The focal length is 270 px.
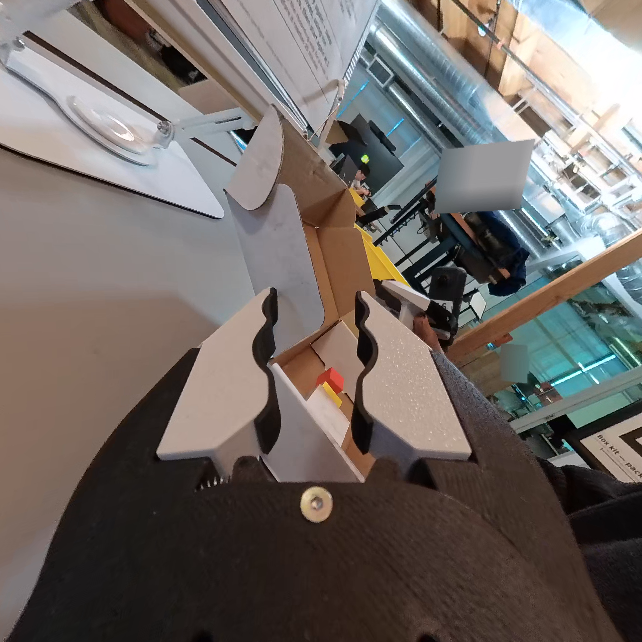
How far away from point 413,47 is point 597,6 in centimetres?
361.6

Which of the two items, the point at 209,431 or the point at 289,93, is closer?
the point at 209,431

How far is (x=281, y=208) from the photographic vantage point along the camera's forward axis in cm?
14.0

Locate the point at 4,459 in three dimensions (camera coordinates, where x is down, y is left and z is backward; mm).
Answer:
(51, 116, -98)

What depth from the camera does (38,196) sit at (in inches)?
6.78

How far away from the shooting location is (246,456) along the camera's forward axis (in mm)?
67

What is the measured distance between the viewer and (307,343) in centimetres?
27.1

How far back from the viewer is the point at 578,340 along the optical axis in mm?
4982

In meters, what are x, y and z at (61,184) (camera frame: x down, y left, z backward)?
(-0.097, 0.185, -0.192)

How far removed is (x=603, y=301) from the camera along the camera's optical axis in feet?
13.966

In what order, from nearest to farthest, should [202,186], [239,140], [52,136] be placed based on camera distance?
[52,136] < [202,186] < [239,140]

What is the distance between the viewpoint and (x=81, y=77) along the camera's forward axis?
0.300 meters

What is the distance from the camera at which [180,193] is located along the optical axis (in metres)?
0.304

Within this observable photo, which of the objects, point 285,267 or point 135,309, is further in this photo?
point 135,309

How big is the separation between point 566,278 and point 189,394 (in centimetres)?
317.1

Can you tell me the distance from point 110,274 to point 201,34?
0.160 m

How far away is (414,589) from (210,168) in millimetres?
514
